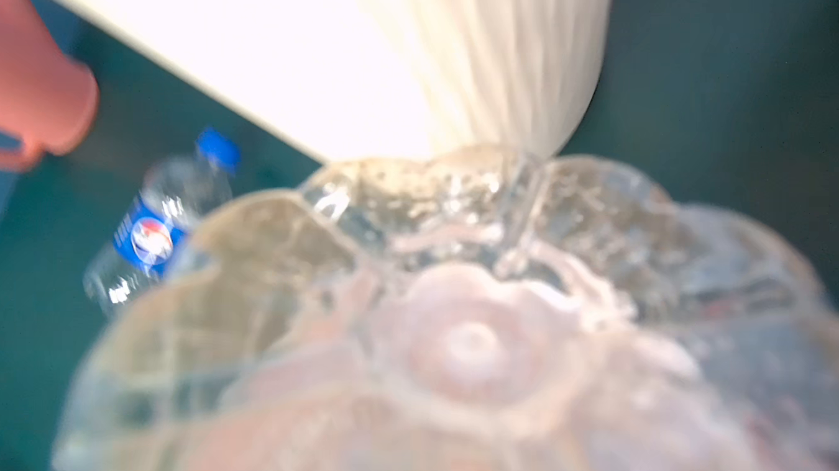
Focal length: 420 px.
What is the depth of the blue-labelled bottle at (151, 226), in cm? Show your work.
True size: about 15.8 cm
Edges: (90, 296), (229, 140)
Size in pixels = sqrt((229 - 90)^2 + (296 - 140)^2) = 209 px
Depth = focal length * true size / size in pixels = 420 * 15.8 / 209 = 31.8 cm
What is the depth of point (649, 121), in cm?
27.3
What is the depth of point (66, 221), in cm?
45.1
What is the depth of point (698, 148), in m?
0.26
